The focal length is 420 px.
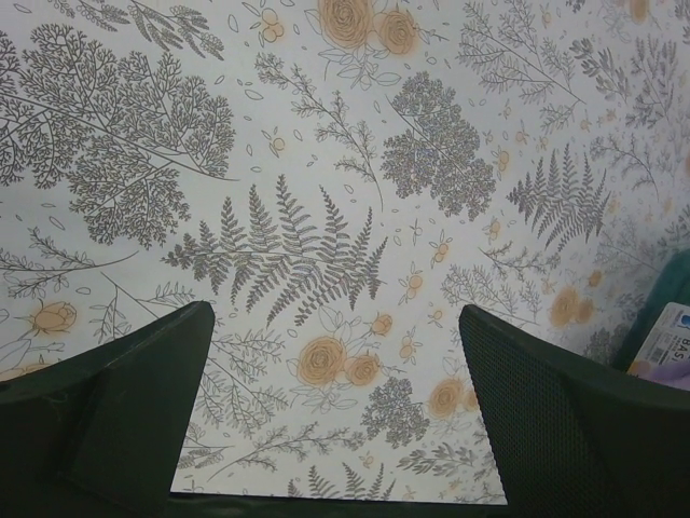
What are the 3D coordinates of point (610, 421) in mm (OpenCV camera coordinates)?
(44, 26, 67)

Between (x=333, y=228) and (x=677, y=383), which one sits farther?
(x=677, y=383)

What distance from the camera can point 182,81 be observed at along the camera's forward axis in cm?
23.0

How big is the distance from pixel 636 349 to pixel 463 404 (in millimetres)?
291

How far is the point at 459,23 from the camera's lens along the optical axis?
30.6 centimetres

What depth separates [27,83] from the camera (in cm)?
19.9

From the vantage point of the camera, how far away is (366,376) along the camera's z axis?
0.342 meters

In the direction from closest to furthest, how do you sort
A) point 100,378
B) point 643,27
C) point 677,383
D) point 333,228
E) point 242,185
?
point 100,378 < point 242,185 < point 333,228 < point 643,27 < point 677,383

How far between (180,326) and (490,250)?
313 millimetres

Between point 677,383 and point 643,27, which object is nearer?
point 643,27

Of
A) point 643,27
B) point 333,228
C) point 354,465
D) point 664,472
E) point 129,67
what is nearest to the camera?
point 664,472

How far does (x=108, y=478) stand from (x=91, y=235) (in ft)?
0.577

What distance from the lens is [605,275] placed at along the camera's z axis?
1.559 feet

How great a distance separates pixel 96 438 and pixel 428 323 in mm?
308

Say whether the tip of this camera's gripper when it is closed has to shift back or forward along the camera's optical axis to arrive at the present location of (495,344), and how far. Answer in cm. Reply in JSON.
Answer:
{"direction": "back", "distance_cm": 3.2}

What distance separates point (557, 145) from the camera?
38.6 cm

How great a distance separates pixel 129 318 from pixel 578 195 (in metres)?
0.414

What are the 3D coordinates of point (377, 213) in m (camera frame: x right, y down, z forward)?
(0.030, -0.036, 0.311)

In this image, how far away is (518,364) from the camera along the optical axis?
102 millimetres

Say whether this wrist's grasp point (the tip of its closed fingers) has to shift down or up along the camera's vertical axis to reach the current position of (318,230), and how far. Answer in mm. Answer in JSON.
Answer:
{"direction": "up", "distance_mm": 40}

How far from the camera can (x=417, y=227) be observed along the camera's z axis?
1.087 feet

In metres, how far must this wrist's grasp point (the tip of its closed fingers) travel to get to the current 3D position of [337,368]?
0.188

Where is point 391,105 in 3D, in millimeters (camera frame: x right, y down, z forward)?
(39, -110, 295)

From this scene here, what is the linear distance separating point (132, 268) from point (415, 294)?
0.211 meters

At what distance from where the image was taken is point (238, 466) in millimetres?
305

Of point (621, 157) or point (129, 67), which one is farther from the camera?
point (621, 157)

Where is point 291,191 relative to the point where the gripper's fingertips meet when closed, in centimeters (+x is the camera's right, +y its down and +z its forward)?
(-2.8, -6.4, 12.6)
